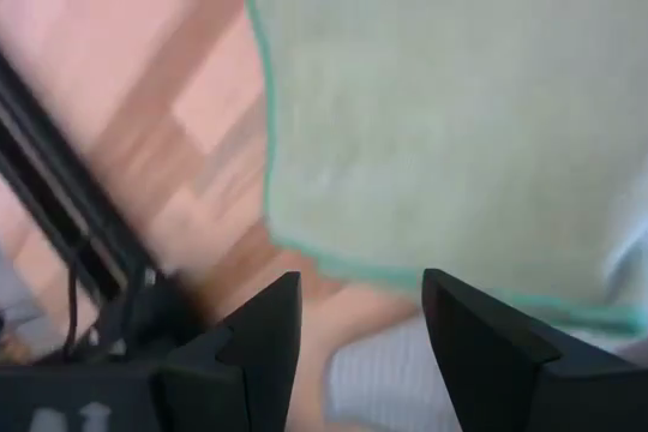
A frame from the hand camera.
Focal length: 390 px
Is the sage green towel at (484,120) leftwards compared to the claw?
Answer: No
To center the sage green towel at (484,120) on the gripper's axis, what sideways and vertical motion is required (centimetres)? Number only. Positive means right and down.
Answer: (7.2, -3.5)
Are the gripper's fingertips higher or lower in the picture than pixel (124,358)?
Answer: Higher
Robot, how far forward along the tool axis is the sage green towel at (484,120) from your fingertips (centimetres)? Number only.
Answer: 10.9
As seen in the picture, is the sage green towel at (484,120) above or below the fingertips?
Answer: Above
